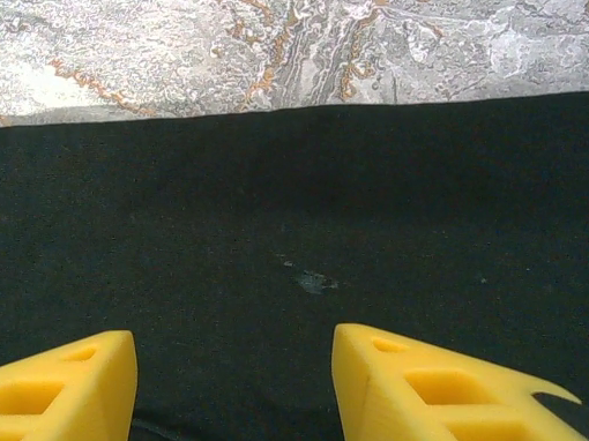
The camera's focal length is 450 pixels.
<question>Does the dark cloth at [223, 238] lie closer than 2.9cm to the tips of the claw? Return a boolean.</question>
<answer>false</answer>
